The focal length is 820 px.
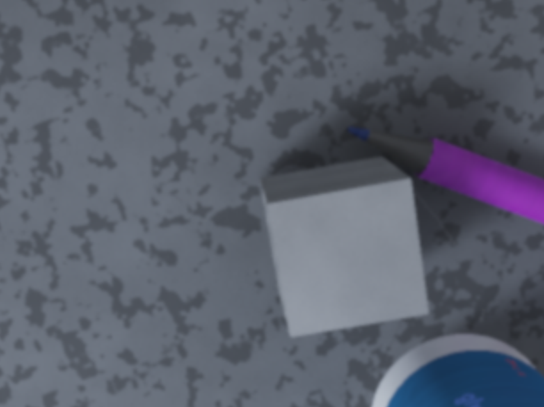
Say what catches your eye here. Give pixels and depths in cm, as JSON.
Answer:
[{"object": "marker", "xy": [534, 198], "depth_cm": 28.1}, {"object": "block", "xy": [345, 246], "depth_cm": 25.0}]

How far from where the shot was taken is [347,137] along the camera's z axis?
0.939 feet

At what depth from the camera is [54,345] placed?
11.60 inches

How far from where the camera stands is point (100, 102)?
278 mm

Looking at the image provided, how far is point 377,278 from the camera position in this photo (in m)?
0.252
